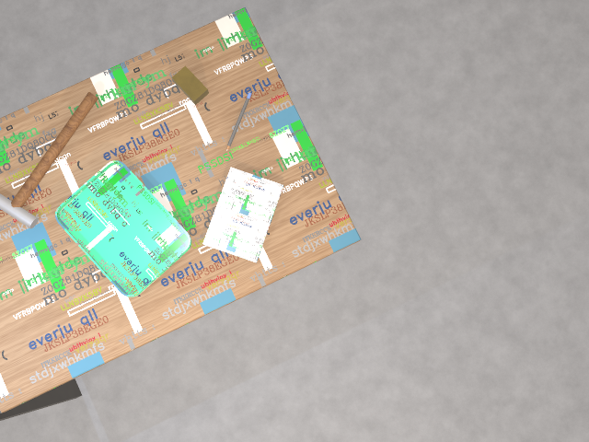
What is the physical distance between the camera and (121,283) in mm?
1647

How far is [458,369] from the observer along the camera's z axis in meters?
2.290

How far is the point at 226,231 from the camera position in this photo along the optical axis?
1.656 m

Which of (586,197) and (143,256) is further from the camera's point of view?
(586,197)

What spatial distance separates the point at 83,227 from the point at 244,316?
2.495 feet

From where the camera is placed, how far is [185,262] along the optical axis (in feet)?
5.437

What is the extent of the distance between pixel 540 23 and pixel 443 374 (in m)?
1.135

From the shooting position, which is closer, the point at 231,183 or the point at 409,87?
the point at 231,183

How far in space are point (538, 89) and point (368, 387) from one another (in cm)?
105.5

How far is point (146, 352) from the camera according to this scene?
2.289 meters

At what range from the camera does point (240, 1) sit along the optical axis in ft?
8.038

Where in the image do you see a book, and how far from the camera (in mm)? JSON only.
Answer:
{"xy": [243, 215], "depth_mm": 1662}

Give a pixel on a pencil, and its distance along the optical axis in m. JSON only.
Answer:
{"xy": [238, 121], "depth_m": 1.696}

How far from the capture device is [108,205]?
5.481ft

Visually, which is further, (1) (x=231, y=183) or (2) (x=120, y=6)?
(2) (x=120, y=6)

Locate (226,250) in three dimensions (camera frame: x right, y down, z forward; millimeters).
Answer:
(-144, 62, 1650)

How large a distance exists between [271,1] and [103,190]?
3.454ft

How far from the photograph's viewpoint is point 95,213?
5.472 ft

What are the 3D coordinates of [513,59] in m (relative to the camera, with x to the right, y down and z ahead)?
(0.683, -0.505, 2.430)
